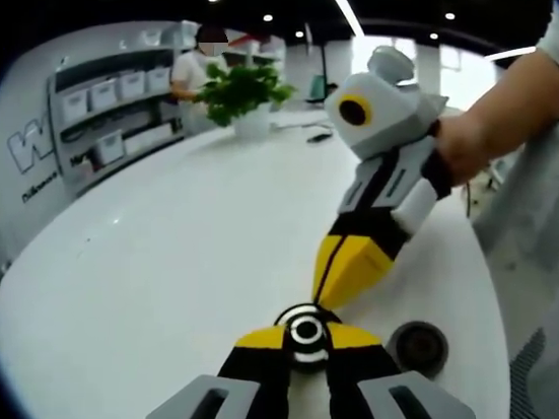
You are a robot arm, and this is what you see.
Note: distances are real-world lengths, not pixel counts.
Question: If I drew a straight line from point <238, 61> to point <208, 360>, how long would it be?
Answer: 3.97 m.

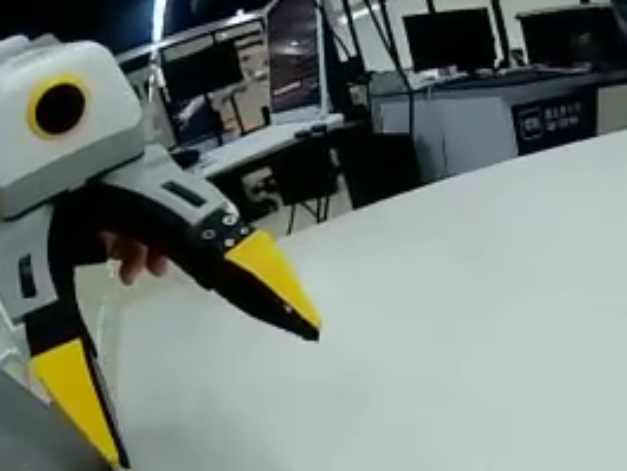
Question: If I drew a straight line from point <176, 304> to point <403, 3>, how long would it be?
Answer: 4.68 m.

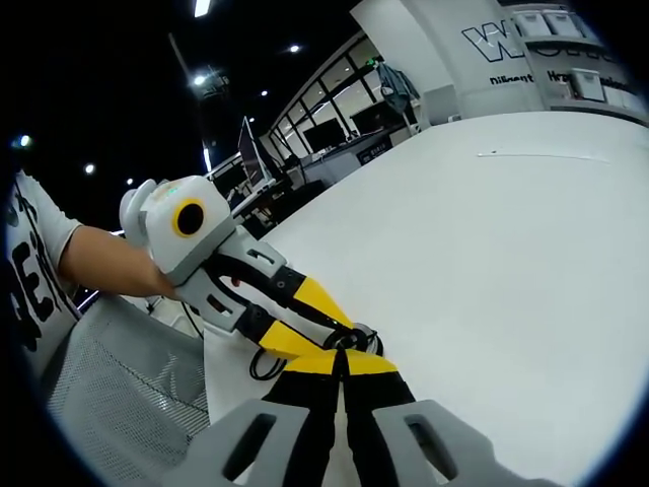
Question: If I drew a straight line from point <270, 90> to point <501, 353>, how long would it be?
Answer: 4.52 m.

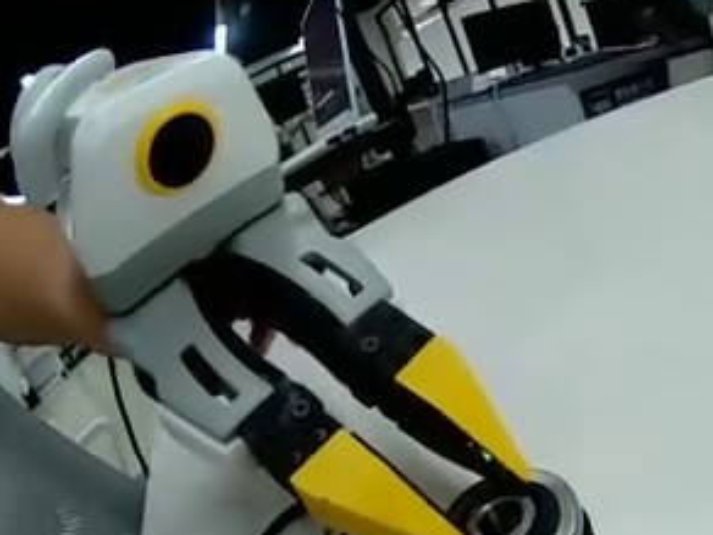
Question: If I drew a straight line from point <492, 482> to point <457, 279>, how long would it be?
Answer: 0.22 m.

